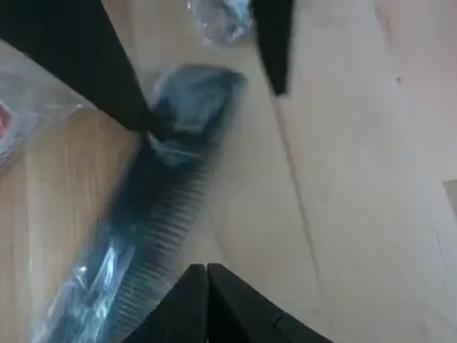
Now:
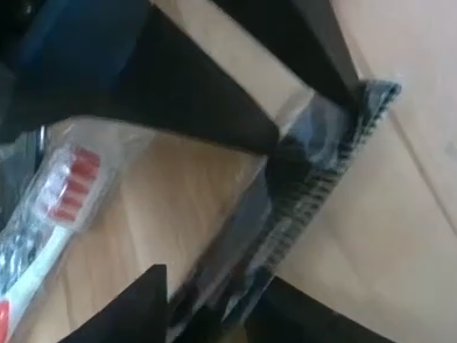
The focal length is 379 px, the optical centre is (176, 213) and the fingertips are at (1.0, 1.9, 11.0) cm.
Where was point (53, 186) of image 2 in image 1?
out of view
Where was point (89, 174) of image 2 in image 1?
out of view
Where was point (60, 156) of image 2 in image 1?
out of view
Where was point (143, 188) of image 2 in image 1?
[50, 161]
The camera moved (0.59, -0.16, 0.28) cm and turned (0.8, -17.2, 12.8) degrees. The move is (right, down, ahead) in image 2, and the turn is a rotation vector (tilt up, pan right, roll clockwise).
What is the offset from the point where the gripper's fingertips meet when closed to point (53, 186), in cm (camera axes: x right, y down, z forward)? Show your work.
Same point in image 1: out of view, so can't triangulate
Depth by eye: about 13.7 cm
Right of the camera = (x - centre x) * depth / focal length = (53 - 176) * 13.7 / 379 = -4.4 cm
Down from the camera = (y - centre y) * depth / focal length = (186 - 213) * 13.7 / 379 = -1.0 cm
From the fingertips = (right, down, depth) - fingertips = (-4.4, -1.0, 13.7) - (1.0, 1.9, 11.0) = (-5.4, -2.9, 2.7) cm
Between the fingers? no
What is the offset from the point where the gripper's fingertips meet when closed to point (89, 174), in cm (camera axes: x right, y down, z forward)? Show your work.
Same point in image 1: out of view, so can't triangulate
Depth by eye: about 13.9 cm
Right of the camera = (x - centre x) * depth / focal length = (89 - 176) * 13.9 / 379 = -3.2 cm
Down from the camera = (y - centre y) * depth / focal length = (174 - 213) * 13.9 / 379 = -1.4 cm
From the fingertips = (right, down, depth) - fingertips = (-3.2, -1.4, 13.9) - (1.0, 1.9, 11.0) = (-4.2, -3.3, 2.9) cm
Between the fingers? no
